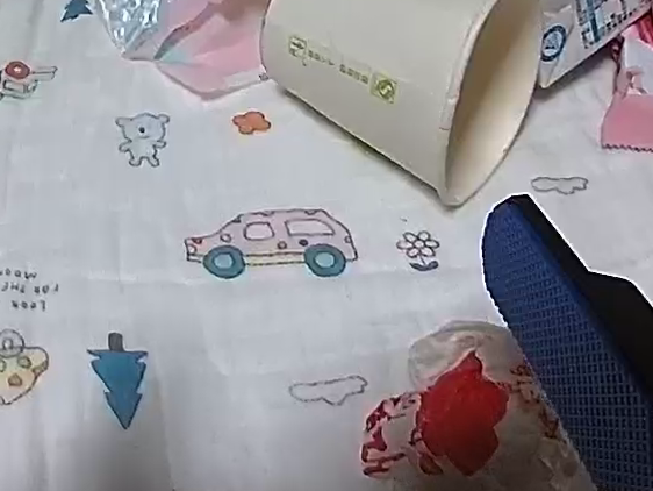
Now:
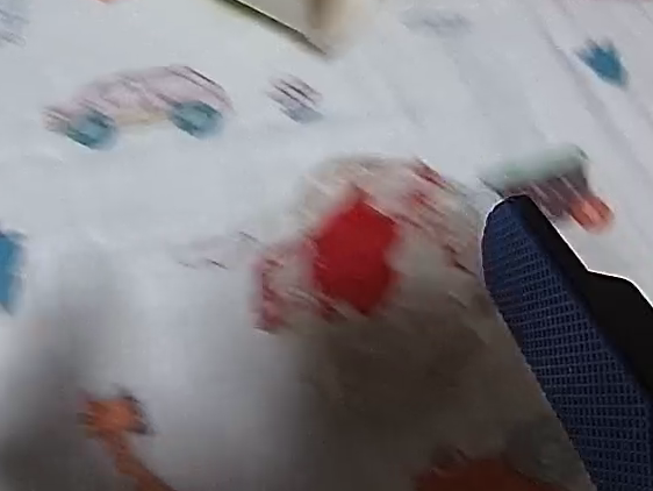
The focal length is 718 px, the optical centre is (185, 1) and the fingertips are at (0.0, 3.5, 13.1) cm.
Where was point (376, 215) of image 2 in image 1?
[485, 383]
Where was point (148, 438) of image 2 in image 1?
out of view
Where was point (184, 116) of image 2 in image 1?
[313, 258]
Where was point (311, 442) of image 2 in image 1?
out of view
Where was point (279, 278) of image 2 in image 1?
[385, 426]
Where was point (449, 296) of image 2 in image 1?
[539, 460]
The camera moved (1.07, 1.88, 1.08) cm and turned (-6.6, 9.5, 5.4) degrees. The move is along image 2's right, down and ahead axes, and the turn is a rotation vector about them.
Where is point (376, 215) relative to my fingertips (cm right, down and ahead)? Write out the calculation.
In image 1: (485, 383)
Lens distortion: too large to triangulate
Estimated depth ≈ 14.5 cm
Right of the camera ≈ 4.1 cm
Down from the camera ≈ 4.6 cm
Offset = (right, down, depth) − fingertips = (4.1, 4.6, 14.5) − (0.0, 3.5, 13.1) = (4.1, 1.1, 1.4) cm
Is that point where the fingertips would close? maybe
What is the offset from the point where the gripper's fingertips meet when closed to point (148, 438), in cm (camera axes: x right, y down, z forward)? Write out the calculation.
In image 1: out of view, so can't triangulate
Estimated depth ≈ 15.3 cm
Right of the camera ≈ -0.9 cm
Down from the camera ≈ 10.7 cm
Offset = (right, down, depth) − fingertips = (-0.9, 10.7, 15.3) − (0.0, 3.5, 13.1) = (-0.9, 7.2, 2.2) cm
Is that point where the fingertips would close? no
